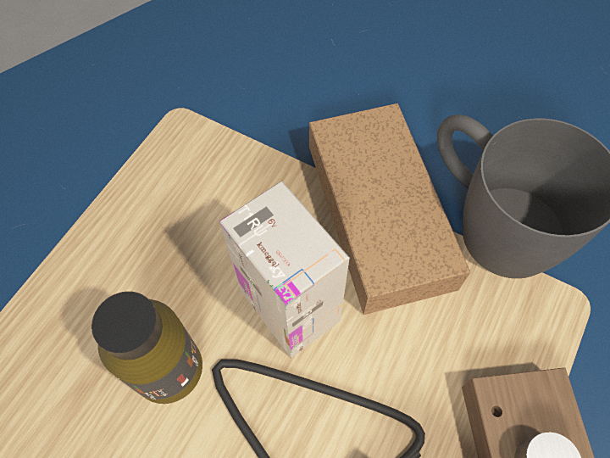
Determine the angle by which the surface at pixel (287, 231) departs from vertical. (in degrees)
90
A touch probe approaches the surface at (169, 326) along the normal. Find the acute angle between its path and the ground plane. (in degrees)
25
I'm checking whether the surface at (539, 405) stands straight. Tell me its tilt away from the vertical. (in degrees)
90
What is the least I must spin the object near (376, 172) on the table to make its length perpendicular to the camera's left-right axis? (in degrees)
14
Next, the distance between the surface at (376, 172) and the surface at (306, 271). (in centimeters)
13
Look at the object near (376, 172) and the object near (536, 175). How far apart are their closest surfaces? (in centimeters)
1
